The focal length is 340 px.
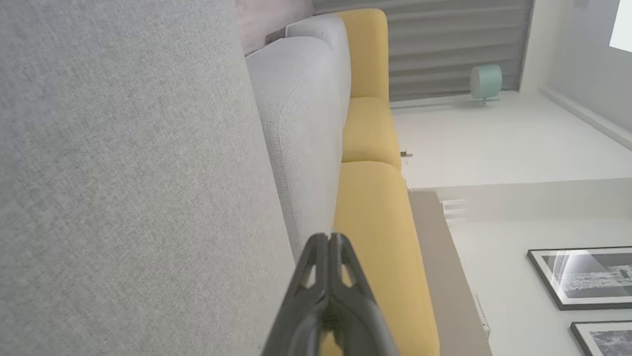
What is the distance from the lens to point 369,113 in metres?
2.48

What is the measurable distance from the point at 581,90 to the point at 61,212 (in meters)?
3.87

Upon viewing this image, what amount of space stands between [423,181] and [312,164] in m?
1.57

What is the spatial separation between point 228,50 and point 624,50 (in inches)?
132.47

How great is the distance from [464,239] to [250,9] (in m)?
1.73

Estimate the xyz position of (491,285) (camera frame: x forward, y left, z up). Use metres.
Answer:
(1.716, -0.938, -0.568)

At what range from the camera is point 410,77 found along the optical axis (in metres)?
3.78

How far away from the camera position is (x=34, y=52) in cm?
13.5

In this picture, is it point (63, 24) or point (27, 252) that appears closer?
point (27, 252)

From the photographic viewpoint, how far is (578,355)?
130.9 centimetres

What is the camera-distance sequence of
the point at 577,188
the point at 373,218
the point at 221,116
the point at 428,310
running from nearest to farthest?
1. the point at 221,116
2. the point at 428,310
3. the point at 373,218
4. the point at 577,188

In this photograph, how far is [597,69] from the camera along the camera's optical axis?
279.9 cm

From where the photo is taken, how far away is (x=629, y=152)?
7.272 feet

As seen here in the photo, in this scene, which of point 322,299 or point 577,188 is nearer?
point 322,299

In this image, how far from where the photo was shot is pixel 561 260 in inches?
70.10

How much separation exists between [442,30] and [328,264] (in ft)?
13.00

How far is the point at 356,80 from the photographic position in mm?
2895

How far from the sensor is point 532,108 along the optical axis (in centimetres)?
319.6

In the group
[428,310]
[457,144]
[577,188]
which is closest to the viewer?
[428,310]

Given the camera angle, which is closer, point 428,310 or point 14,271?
point 14,271

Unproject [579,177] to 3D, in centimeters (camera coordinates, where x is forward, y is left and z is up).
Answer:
(201.2, -162.8, 0.7)

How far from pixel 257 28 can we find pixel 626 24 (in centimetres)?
277.6

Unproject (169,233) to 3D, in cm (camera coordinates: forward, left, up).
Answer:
(20.3, 8.8, -3.3)
